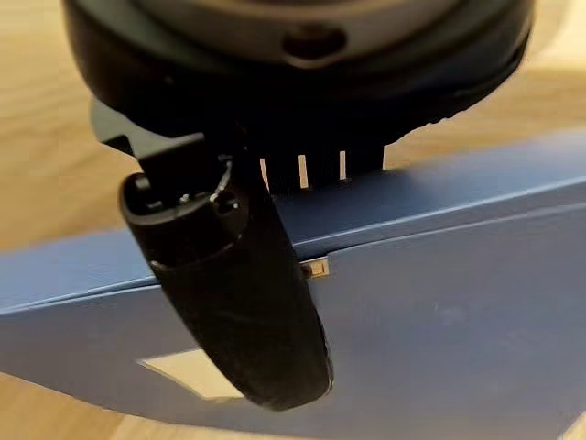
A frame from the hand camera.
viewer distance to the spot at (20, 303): 8.7 cm.
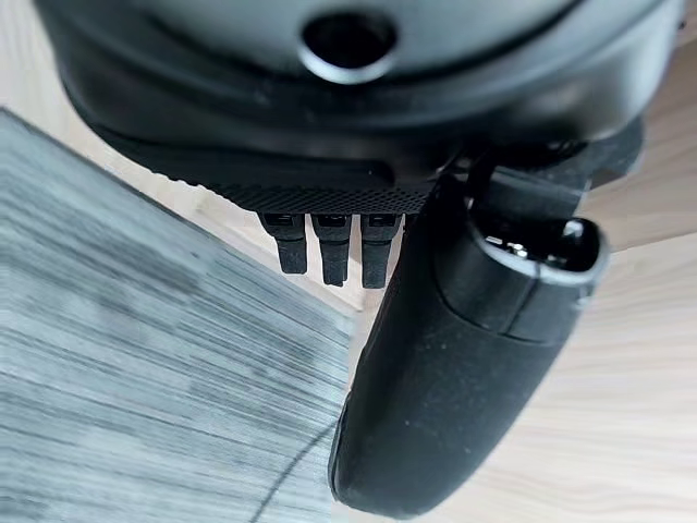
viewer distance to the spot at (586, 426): 37.1 cm.
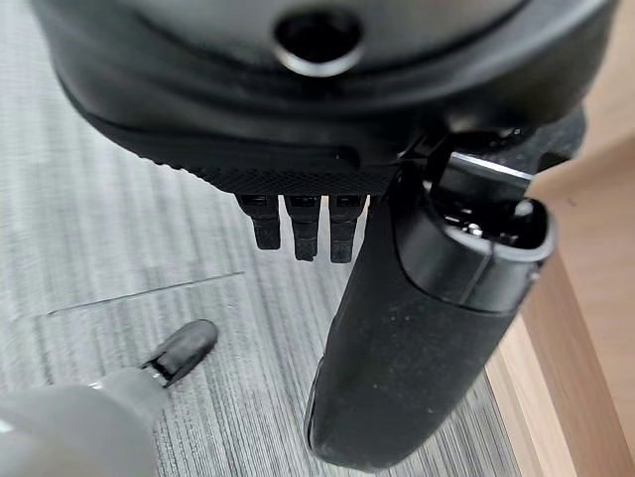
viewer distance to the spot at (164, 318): 54.4 cm.
